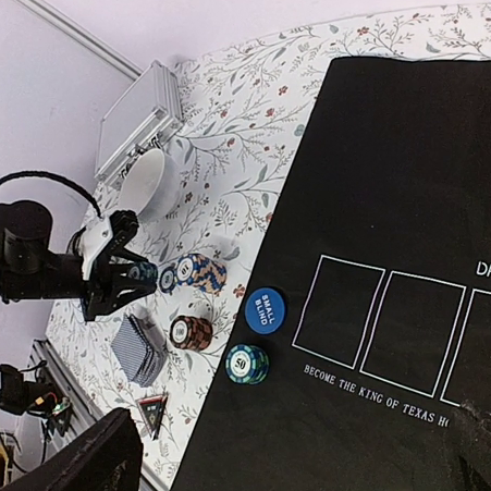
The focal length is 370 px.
How far to the side of the end effector does the blue button lie? Tell me briefly. About 0.023 m to the left, I think.
Tell me the along-axis distance from the gripper's tips to the blue button. Tell me briefly. Approximately 0.256 m.
